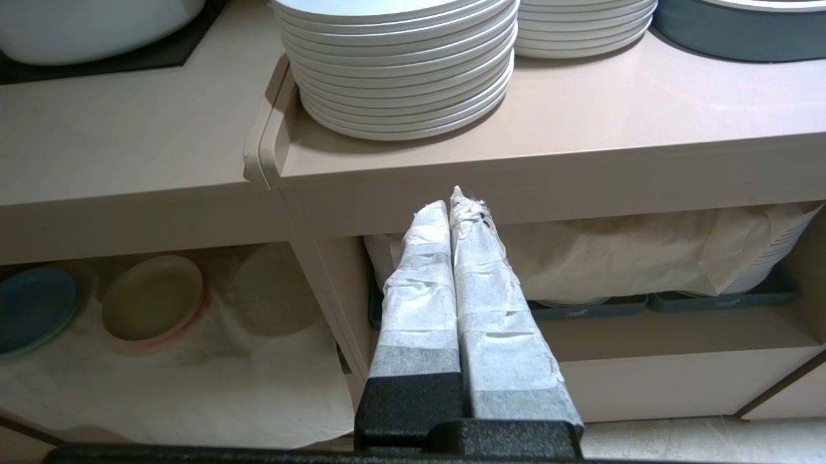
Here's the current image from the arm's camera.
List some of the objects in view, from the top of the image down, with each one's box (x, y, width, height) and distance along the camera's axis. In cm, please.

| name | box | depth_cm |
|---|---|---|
| white plate | [281, 0, 235, 46] | 32.6 |
| white plate | [275, 0, 217, 34] | 33.2 |
| dark green container | [654, 0, 172, 62] | 42.9 |
| white plate | [281, 5, 237, 53] | 33.8 |
| white plate | [283, 6, 235, 60] | 34.8 |
| white plate | [284, 23, 231, 55] | 36.9 |
| white plate | [291, 27, 226, 62] | 38.2 |
| white plate | [301, 52, 213, 65] | 37.7 |
| white plate | [301, 66, 212, 62] | 39.4 |
| black tray | [650, 264, 151, 49] | 80.6 |
| blue plate | [0, 267, 78, 91] | 84.6 |

